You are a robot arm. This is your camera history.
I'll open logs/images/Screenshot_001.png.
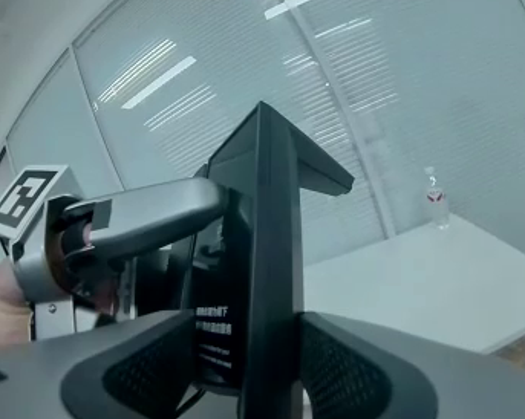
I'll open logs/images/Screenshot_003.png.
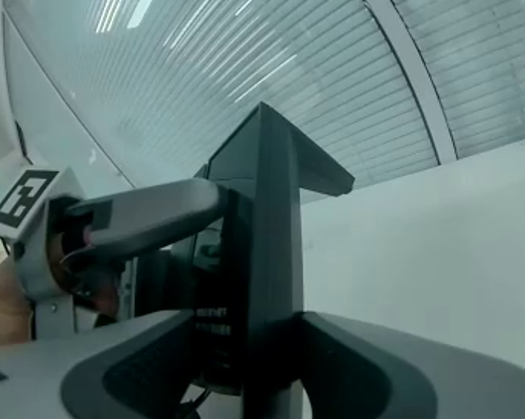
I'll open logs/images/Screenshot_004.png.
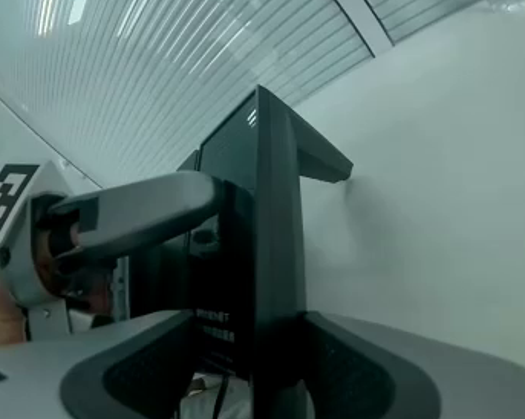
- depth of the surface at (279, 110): 12 cm
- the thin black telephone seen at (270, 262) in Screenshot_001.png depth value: 11 cm
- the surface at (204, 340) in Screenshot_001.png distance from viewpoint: 11 cm
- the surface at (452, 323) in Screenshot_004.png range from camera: 9 cm
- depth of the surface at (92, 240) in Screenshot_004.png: 10 cm
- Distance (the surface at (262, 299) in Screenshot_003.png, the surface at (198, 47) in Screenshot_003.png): 58 cm
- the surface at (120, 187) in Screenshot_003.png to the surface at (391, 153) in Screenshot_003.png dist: 117 cm
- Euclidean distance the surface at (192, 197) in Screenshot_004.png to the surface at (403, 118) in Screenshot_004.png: 21 cm
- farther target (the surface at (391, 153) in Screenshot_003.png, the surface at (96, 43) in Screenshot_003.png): the surface at (96, 43) in Screenshot_003.png
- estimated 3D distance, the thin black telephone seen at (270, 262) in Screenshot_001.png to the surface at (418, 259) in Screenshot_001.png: 79 cm
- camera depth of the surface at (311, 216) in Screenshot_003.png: 54 cm
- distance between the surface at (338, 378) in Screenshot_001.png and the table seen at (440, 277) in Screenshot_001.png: 70 cm
